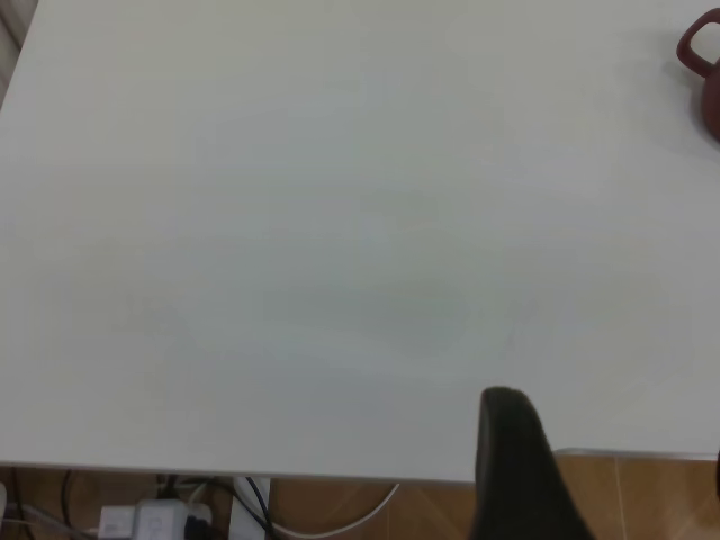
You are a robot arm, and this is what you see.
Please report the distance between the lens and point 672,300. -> Somewhere near 50.4 centimetres.
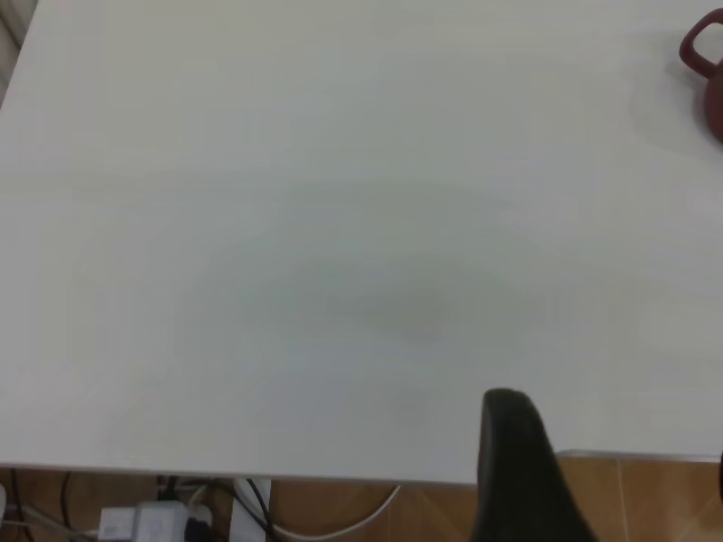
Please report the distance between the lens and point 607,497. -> Somewhere near 119.4 centimetres.
